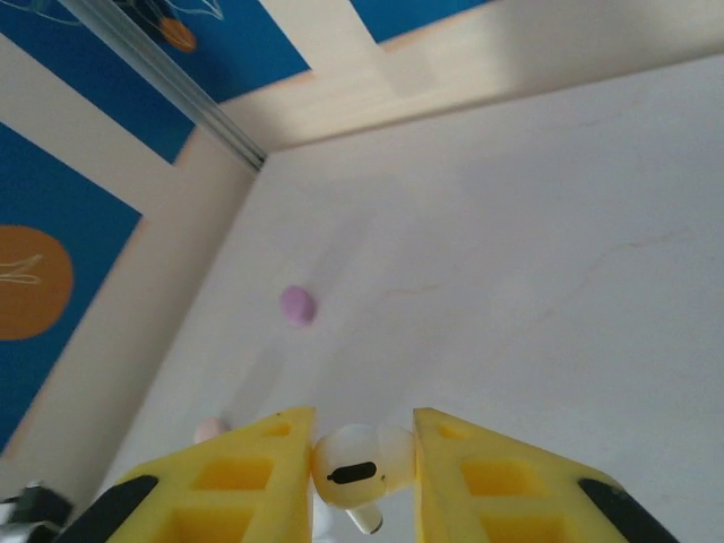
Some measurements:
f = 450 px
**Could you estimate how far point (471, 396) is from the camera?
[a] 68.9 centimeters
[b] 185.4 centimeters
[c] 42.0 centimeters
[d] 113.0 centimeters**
[c]

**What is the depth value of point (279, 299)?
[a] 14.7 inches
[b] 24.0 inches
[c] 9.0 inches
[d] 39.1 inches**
[b]

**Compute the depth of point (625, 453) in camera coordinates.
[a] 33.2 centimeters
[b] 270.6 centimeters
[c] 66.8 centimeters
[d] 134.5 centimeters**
[a]

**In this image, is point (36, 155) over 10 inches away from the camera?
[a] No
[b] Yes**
[b]

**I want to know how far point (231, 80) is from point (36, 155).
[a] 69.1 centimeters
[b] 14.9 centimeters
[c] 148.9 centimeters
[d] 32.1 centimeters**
[d]

